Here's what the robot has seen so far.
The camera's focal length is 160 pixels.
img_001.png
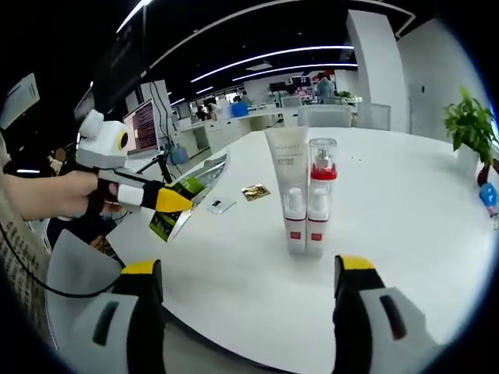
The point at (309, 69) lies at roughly 4.28 meters from the camera.
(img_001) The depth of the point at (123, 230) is 0.40 meters.
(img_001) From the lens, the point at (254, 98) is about 5.25 meters away.
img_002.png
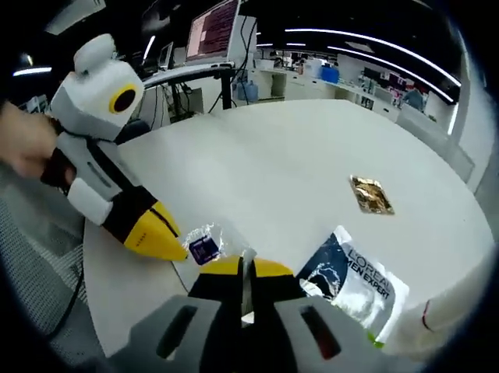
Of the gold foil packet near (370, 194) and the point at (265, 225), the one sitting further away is the gold foil packet near (370, 194).
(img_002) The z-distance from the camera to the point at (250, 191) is 0.18 meters.
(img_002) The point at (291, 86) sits 2.35 meters from the camera.
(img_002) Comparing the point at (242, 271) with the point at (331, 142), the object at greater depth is the point at (331, 142).
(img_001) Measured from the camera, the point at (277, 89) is 4.27 meters away.
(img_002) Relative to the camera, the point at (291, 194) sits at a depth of 0.18 meters.
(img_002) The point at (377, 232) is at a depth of 0.13 meters.
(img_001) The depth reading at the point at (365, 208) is 0.29 meters.
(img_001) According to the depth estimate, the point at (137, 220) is 0.44 meters from the camera.
